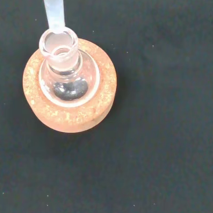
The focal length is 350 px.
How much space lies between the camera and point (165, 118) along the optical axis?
319 mm

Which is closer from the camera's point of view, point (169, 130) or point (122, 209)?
point (122, 209)

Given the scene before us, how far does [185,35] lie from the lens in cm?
34.4

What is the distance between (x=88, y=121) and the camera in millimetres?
287

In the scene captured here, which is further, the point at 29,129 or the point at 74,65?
the point at 29,129

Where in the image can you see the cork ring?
(70, 116)

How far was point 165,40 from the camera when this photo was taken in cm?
34.1

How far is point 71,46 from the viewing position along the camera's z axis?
0.799ft

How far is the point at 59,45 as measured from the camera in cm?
23.9

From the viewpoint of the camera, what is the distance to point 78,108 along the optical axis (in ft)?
0.943

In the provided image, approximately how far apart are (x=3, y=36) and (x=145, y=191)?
0.192 meters

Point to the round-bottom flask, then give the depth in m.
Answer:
(68, 74), 0.265 m

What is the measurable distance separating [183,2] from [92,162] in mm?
182

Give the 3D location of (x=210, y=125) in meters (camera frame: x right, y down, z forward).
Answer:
(0.092, 0.017, 0.319)

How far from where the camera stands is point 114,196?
0.296 metres

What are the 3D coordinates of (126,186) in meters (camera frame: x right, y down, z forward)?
(0.017, 0.068, 0.299)

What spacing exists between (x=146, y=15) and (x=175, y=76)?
6.8cm

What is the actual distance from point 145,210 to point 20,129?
0.417 feet

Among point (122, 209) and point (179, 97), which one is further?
point (179, 97)
